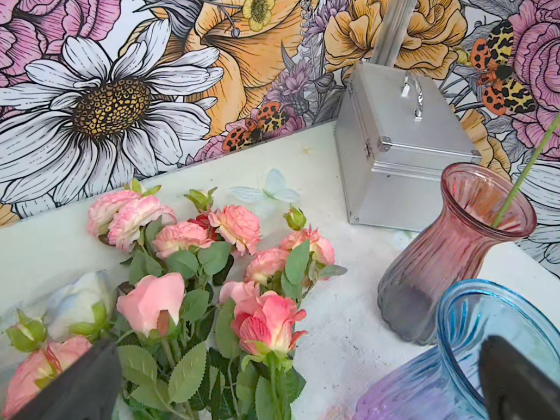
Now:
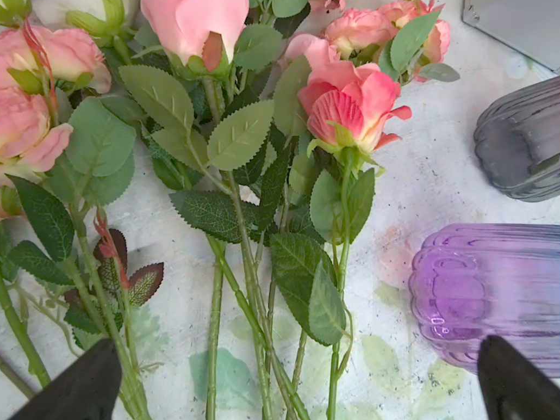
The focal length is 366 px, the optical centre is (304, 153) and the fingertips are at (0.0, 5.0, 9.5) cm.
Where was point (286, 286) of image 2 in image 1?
out of view
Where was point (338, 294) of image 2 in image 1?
out of view
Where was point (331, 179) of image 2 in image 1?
[267, 382]
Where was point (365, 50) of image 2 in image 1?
[274, 276]
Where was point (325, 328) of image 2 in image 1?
out of view
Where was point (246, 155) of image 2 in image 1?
[194, 385]
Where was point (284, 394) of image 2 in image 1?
out of view
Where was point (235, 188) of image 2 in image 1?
[191, 414]
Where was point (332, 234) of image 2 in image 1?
out of view
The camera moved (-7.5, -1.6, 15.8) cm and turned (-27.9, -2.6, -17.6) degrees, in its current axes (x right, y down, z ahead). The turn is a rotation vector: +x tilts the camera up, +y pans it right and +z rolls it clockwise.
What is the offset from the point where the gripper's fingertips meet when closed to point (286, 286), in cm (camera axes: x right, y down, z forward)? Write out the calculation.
In image 1: out of view, so can't triangulate
Estimated depth: about 25.4 cm
Right of the camera: about -1.2 cm
Down from the camera: about 8.6 cm
From the fingertips = (right, down, depth) - fingertips = (-1.2, 8.6, 25.4) - (0.0, 5.0, 9.5) = (-1.2, 3.6, 15.9) cm
Between the fingers? no
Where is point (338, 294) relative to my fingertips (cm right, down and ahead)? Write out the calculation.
In image 1: out of view, so can't triangulate
Estimated depth: about 23.4 cm
Right of the camera: about 2.2 cm
Down from the camera: about 8.4 cm
From the fingertips = (right, down, depth) - fingertips = (2.2, 8.4, 23.4) - (0.0, 5.0, 9.5) = (2.2, 3.4, 13.9) cm
Between the fingers? no
